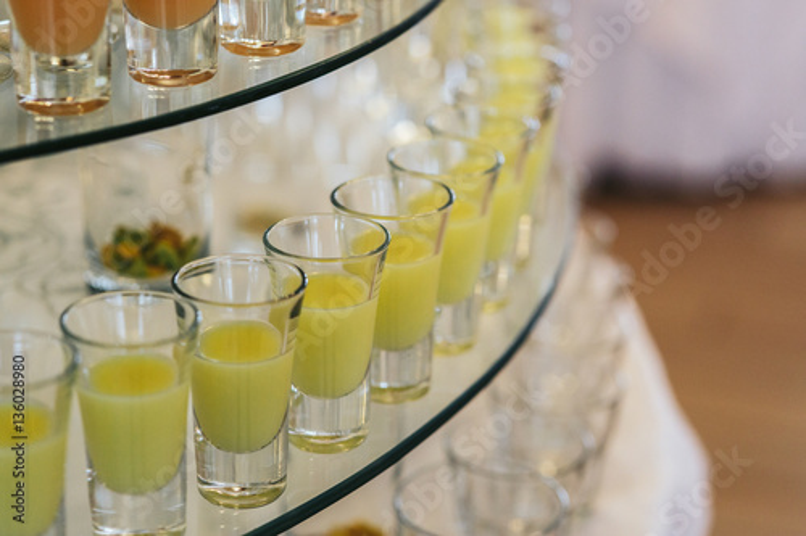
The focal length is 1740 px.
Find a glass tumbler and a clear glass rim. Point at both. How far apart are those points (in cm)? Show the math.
Glass tumbler: at (244, 374), depth ≈ 59.6 cm
Clear glass rim: at (129, 293), depth ≈ 59.0 cm
Difference across the image ≈ 4.7 cm
Depth difference = 59.6 − 59.0 = 0.6 cm
Total distance = √(difference across the image² + depth difference²) = √(4.7² + 0.6²) = 4.7 cm
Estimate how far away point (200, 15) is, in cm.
59.3
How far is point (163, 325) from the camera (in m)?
0.589
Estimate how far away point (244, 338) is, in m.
0.591
